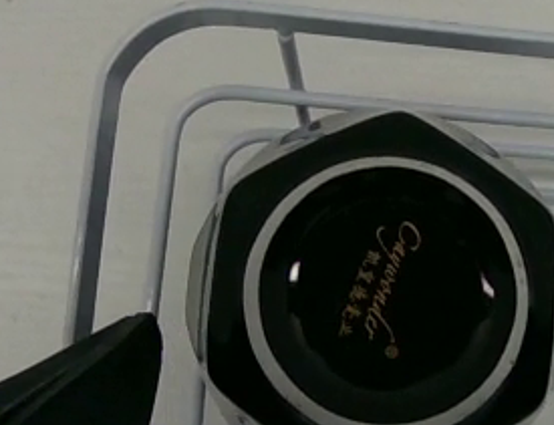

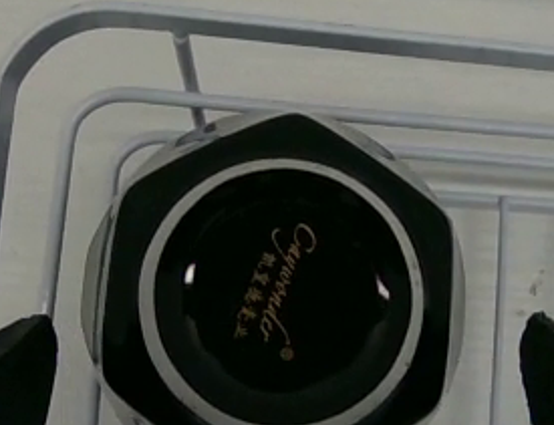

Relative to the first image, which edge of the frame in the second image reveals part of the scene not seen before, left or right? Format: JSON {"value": "right"}
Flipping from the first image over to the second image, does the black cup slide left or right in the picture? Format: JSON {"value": "left"}
